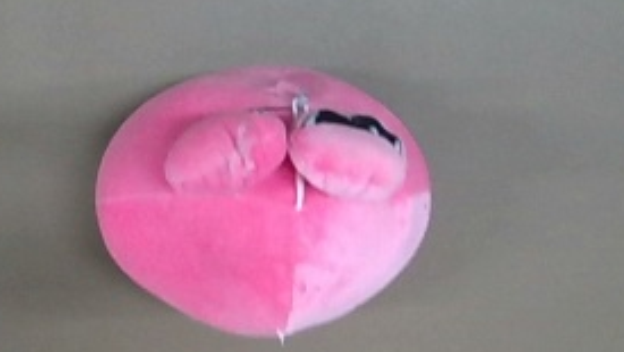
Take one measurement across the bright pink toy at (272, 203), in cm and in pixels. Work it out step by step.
Physical size ≈ 17.9 cm
Edges: (98, 203), (429, 203)
Size in the image = 429 - 98 = 331 px
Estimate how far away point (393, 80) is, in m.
0.56
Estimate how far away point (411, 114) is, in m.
0.57
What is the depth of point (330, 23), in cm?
55.7
